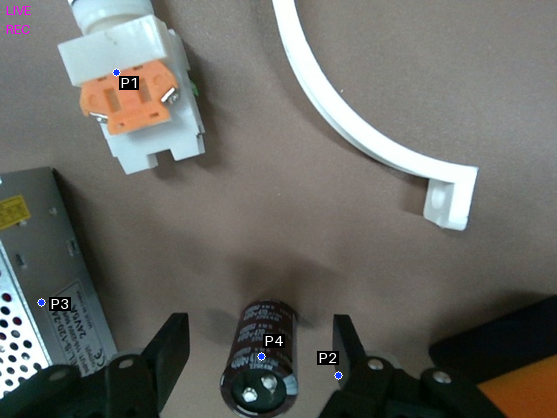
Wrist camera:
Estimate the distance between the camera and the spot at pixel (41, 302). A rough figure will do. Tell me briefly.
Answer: Estimated at 13 cm.
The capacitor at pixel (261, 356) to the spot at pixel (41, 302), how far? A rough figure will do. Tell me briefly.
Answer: ~9 cm
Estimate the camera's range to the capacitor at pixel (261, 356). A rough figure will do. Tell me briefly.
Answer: The depth is 12 cm.
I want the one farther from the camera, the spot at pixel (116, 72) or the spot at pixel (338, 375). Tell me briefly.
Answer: My answer is the spot at pixel (338, 375).
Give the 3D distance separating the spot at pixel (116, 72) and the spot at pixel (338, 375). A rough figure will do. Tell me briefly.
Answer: roughly 14 cm
